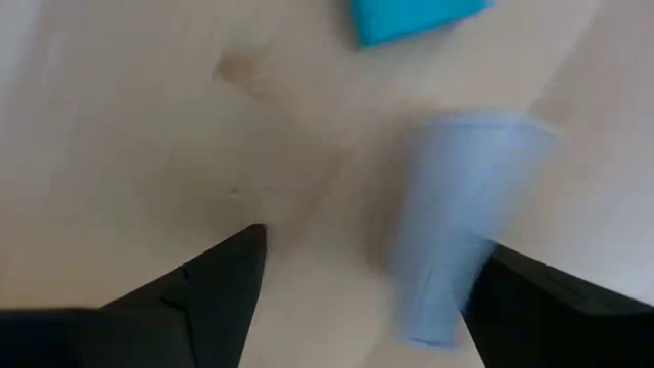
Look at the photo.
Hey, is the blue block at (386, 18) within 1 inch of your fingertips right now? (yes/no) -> No
